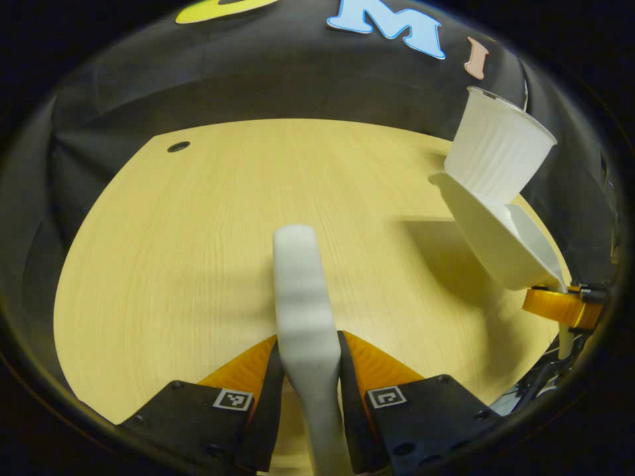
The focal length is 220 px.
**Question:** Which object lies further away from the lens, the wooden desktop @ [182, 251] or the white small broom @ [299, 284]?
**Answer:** The wooden desktop.

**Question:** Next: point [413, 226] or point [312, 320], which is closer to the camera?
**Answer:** Point [312, 320].

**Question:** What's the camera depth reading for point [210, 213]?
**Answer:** 258 millimeters.

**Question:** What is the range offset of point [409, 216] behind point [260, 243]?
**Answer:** 57 millimeters.

